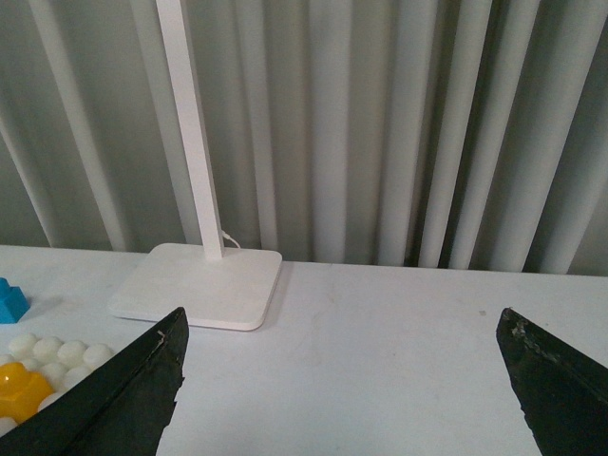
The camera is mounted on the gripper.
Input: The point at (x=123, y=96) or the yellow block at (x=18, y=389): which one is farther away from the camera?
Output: the point at (x=123, y=96)
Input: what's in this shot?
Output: A mostly empty tabletop with a stand on a flat base, a cluster of rounded pieces at the left edge, a curtain behind, and dark gripper fingers at both sides.
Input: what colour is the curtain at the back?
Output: The curtain is grey.
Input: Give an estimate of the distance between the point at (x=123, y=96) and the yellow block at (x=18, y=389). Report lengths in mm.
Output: around 406 mm
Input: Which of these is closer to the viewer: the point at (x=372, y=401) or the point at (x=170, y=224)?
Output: the point at (x=372, y=401)
